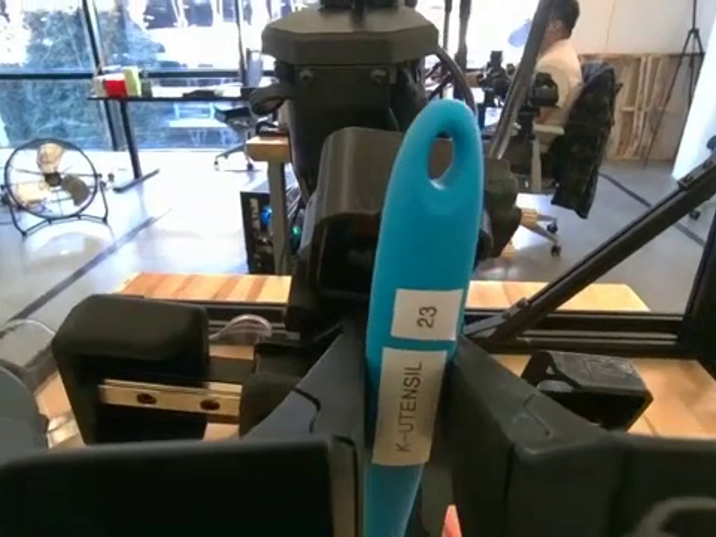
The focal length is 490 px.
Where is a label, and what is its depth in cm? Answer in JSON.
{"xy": [410, 373], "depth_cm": 8.6}
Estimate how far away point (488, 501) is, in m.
0.077
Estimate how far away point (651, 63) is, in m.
3.831
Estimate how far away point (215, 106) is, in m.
4.229
